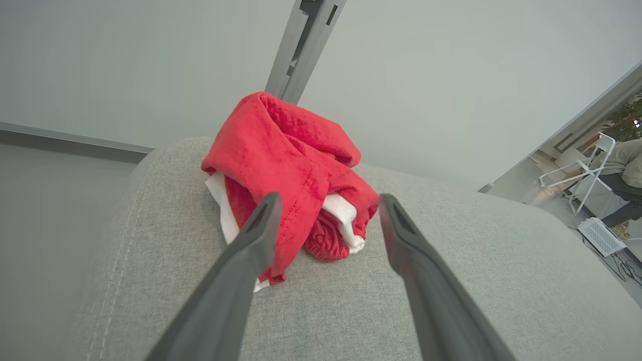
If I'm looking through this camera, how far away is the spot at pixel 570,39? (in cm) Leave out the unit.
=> 59.8
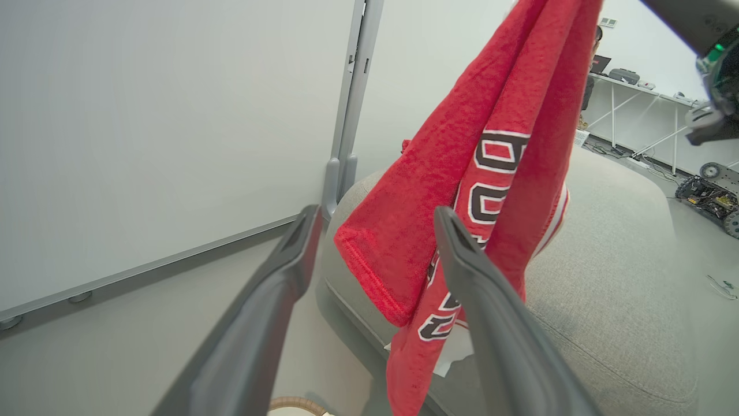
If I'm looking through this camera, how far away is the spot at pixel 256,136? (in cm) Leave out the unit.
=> 58.9
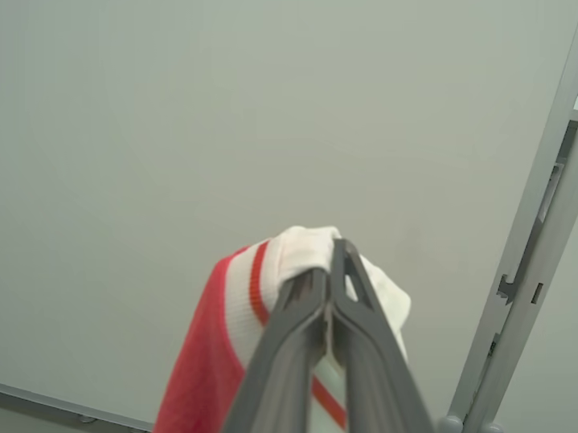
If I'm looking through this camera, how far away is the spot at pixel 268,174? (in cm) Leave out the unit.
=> 60.0
